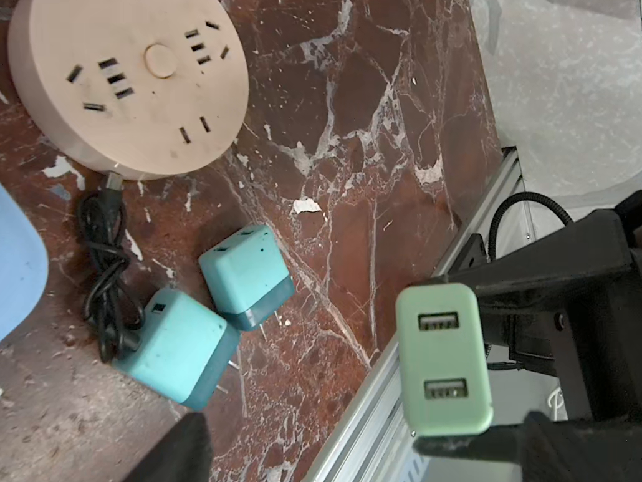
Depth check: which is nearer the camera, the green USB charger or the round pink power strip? green USB charger
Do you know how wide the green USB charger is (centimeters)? 2.5
